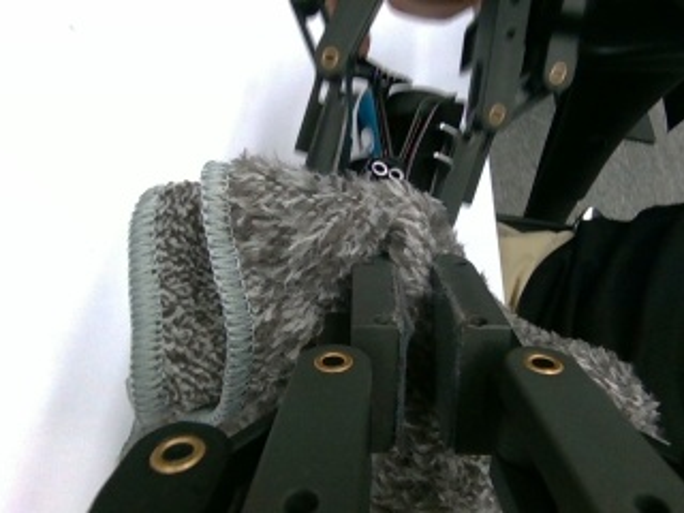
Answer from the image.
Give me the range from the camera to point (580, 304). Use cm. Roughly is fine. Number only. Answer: 34
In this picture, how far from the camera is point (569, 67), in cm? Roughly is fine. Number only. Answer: 14
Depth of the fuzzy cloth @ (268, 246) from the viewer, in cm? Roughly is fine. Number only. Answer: 9
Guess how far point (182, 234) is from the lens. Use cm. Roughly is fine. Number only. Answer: 9
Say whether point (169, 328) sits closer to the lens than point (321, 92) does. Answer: yes
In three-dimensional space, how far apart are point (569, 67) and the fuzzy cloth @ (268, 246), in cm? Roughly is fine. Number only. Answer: 11
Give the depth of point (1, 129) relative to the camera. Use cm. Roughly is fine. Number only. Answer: 26
